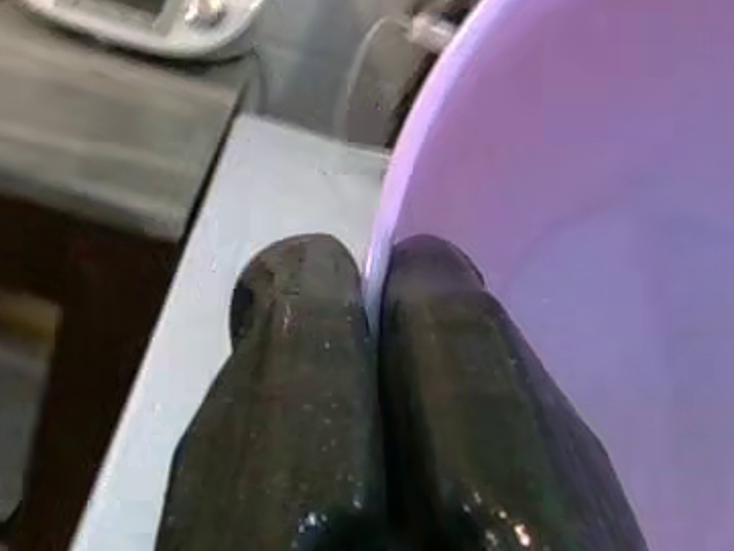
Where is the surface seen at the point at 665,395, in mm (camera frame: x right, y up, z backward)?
(48, -19, -140)

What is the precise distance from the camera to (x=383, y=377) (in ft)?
0.25

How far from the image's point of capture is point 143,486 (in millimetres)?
265

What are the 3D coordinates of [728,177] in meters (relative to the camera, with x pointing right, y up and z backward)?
(0.057, 0.016, -0.136)

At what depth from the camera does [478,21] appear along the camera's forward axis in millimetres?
91

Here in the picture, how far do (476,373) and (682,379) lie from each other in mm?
82

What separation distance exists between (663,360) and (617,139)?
0.04 meters

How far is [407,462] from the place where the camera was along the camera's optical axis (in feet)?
0.22

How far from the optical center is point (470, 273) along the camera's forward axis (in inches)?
3.41

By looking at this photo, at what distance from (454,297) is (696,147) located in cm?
7.2

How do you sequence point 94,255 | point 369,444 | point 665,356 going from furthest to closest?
point 94,255 > point 665,356 > point 369,444

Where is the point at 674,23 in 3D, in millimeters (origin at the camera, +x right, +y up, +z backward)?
(42, 35, -117)

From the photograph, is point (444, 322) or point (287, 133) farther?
point (287, 133)

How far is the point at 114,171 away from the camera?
0.51m

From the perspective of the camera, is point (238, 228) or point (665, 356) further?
point (238, 228)

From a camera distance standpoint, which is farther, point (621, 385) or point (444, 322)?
point (621, 385)

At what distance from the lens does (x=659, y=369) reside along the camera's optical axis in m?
0.14

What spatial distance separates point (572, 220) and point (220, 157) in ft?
1.75

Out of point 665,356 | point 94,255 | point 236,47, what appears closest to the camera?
point 665,356

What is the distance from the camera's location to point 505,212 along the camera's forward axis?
12.2cm

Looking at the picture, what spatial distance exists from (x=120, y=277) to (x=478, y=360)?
1.517ft

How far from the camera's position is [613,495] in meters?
0.07
